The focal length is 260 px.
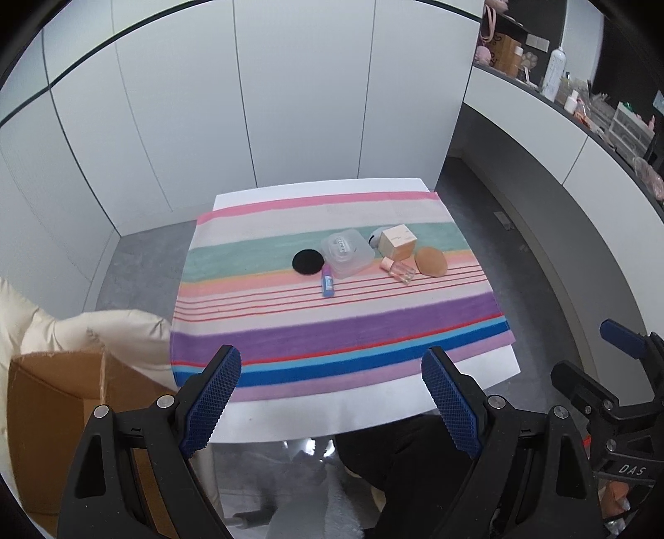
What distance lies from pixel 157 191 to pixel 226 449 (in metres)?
1.140

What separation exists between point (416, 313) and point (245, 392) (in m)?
0.300

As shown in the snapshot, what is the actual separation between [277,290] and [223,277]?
0.110 metres

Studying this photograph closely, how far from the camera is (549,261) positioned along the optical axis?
40.27 inches

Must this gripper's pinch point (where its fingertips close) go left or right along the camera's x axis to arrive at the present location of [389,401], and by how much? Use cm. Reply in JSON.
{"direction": "right", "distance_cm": 8.6}

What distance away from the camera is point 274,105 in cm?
78.0

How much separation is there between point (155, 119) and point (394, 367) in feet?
3.788

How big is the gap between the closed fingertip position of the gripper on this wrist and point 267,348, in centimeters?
26.8

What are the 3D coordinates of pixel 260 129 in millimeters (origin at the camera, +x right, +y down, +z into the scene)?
(-277, -601, 858)

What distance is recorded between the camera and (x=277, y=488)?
0.573m

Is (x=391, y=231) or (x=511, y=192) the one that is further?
(x=511, y=192)

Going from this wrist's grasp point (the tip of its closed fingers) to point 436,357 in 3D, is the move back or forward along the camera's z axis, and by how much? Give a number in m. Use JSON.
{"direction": "back", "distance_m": 0.030}

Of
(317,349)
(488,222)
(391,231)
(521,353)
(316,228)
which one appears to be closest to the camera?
(317,349)

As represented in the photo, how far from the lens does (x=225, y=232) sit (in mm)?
503

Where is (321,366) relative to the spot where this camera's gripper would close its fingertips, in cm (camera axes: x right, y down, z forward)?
(-1.2, 9.1, 22.9)

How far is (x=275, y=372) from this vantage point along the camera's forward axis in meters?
0.352

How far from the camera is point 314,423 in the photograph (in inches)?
12.33

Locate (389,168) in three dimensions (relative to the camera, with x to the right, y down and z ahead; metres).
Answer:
(0.282, -0.535, 1.108)

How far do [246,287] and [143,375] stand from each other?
23.4cm

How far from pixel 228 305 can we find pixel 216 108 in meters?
0.812

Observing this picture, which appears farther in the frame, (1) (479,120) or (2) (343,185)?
(1) (479,120)

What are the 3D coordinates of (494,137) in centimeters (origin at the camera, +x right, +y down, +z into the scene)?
(111.4, -97.7, 126.5)

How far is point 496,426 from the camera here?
57mm

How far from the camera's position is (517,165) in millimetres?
1138

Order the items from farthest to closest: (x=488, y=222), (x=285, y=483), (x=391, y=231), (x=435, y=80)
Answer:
(x=488, y=222) → (x=435, y=80) → (x=285, y=483) → (x=391, y=231)

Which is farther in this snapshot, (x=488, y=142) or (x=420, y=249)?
(x=488, y=142)

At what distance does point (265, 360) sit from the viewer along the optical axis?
0.360 metres
